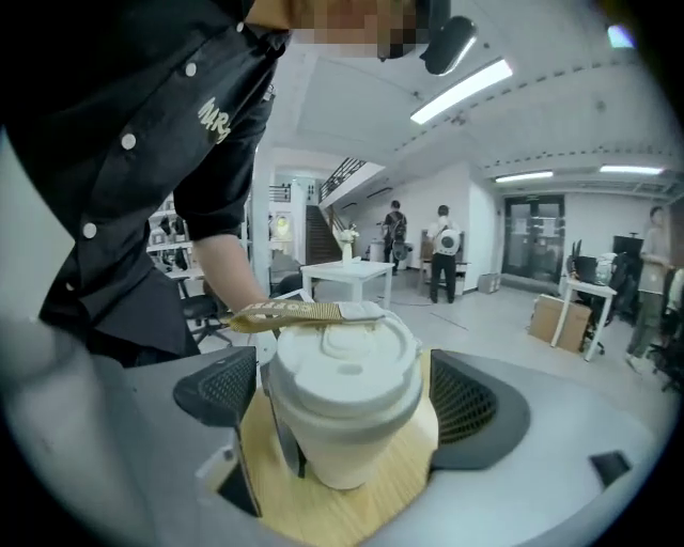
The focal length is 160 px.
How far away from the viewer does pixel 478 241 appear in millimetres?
2951

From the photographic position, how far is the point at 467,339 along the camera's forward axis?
1525 millimetres

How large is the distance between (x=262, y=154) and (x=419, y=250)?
4.143 meters

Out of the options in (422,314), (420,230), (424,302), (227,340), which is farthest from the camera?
(420,230)

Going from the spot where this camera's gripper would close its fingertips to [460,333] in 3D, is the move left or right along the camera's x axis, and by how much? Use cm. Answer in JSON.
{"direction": "right", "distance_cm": 150.0}

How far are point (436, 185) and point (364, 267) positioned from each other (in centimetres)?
343.7

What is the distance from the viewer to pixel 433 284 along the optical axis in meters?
2.745

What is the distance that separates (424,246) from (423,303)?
126.3 cm

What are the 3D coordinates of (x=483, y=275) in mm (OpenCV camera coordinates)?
(3481, 85, 3140)

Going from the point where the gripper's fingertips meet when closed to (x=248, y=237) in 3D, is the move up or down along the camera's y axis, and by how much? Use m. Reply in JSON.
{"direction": "up", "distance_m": 0.603}

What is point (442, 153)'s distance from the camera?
8.320ft

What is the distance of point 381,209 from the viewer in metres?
5.250

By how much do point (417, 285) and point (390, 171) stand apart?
286.1cm

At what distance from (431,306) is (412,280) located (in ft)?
5.207

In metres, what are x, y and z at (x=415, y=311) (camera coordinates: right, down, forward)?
(1.185, 0.624, 2.351)

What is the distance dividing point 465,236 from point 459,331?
222.7cm

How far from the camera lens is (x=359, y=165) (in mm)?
4455

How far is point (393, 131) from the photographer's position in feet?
7.246

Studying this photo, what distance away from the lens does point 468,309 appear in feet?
7.475

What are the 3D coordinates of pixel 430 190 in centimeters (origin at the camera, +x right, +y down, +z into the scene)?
(226.8, -202.4, 348.2)

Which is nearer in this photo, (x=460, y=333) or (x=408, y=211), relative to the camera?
(x=460, y=333)

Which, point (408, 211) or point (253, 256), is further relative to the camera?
point (408, 211)

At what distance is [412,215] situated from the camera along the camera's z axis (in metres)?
4.140

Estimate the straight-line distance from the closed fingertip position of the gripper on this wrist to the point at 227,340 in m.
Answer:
2.012

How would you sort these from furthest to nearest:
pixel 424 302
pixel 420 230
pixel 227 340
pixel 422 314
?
1. pixel 420 230
2. pixel 424 302
3. pixel 422 314
4. pixel 227 340

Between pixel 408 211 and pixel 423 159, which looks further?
pixel 408 211

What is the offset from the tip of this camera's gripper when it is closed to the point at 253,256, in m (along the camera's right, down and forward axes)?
(-1.362, -0.288, 2.299)
